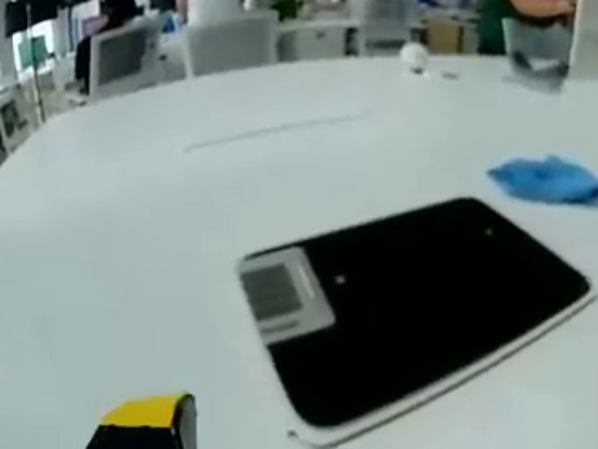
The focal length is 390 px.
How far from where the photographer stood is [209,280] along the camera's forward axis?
28.9 cm

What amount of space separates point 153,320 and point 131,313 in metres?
0.023

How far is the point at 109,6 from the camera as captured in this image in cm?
160.0

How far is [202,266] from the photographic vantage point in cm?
30.5

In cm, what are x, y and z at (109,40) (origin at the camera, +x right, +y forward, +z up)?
(-103.0, 165.0, 89.7)

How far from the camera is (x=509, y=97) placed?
69.5 centimetres

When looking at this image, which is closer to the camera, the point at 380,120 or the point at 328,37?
the point at 380,120

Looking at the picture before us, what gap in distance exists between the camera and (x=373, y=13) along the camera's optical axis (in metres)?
2.685

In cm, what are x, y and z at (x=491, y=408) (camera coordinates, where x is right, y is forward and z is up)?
(9.7, 16.9, -9.9)

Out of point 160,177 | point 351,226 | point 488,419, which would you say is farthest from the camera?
point 160,177

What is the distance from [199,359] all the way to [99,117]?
0.798 m

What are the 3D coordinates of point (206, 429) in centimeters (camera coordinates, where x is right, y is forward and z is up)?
(-5.6, 18.4, -10.7)

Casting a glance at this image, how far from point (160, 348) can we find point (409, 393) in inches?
6.27

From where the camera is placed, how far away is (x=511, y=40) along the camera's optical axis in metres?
1.268

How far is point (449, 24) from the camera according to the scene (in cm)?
379.5

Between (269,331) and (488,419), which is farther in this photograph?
(269,331)

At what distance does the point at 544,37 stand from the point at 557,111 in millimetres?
968

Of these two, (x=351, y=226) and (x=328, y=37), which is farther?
(x=328, y=37)

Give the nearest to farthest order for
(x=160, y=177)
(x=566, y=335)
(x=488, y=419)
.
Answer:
(x=488, y=419)
(x=566, y=335)
(x=160, y=177)

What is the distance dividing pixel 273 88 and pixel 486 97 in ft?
1.490

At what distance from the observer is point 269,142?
0.521 metres

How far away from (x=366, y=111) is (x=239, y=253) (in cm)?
39.7

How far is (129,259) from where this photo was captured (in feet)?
1.065
